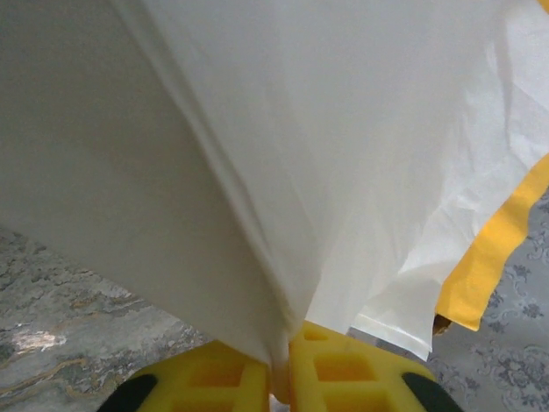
The spot at pixel (435, 285) sits 8.6 inches from the camera.
The estimated depth of the spot at pixel (192, 235) from the camera is 4.7 inches.
In this image, the depth of the spot at pixel (278, 202) is roughly 5.5 inches.
The camera is separated from the spot at pixel (370, 310) by 7.5 inches.
The segment joining the spot at pixel (192, 235) and the spot at pixel (370, 310) has a length of 4.7 inches.
